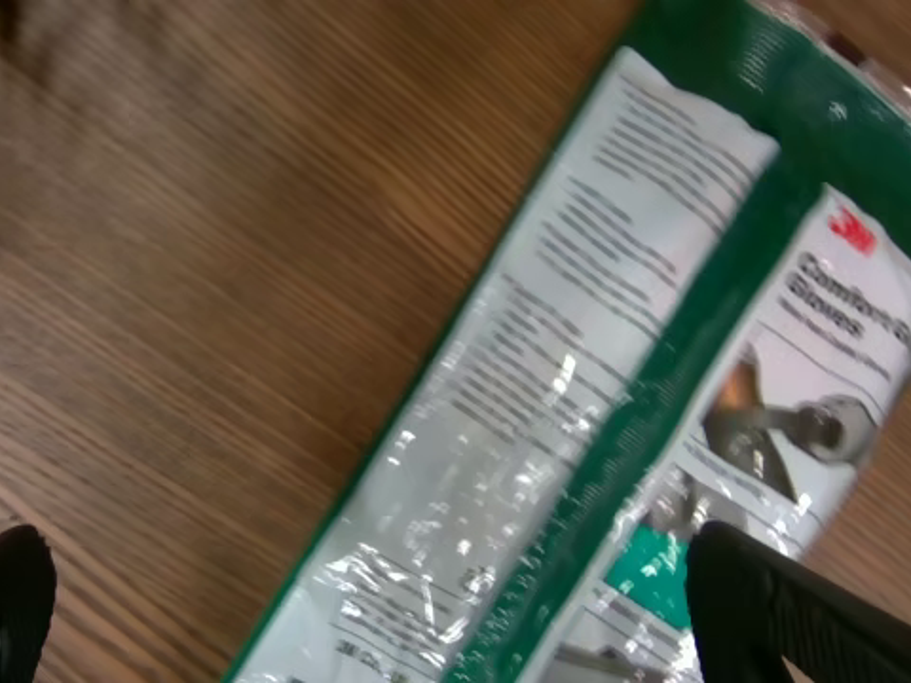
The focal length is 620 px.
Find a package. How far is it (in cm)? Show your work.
Position in the image: (699, 323)
Endpoints: (458, 312), (817, 533)
Size in pixels = √((817 − 458)² + (533 − 312)²) = 422 px
True size ≈ 12.0 cm
Distance from the camera = focal length × true size ÷ size in pixels = 620 × 12.0 ÷ 422 = 17.6 cm
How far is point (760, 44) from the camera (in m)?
0.183
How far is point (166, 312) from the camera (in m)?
0.169
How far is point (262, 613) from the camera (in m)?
0.171
